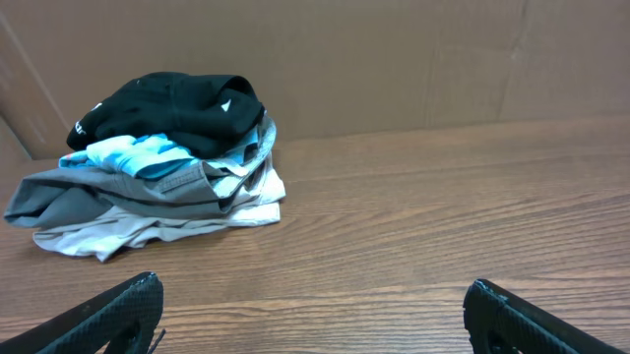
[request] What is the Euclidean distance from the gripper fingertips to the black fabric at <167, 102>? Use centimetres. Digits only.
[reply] 38.9
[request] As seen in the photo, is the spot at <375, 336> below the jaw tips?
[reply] yes
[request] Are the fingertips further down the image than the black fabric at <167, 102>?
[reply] yes
